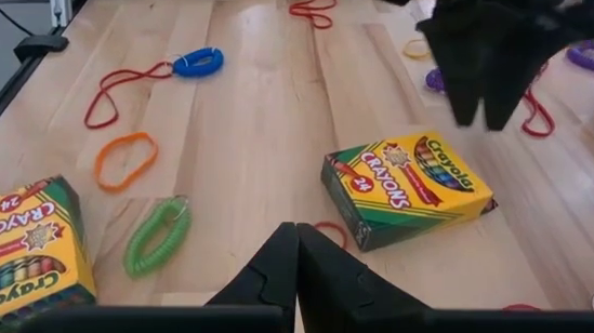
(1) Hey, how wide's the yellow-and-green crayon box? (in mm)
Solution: 99
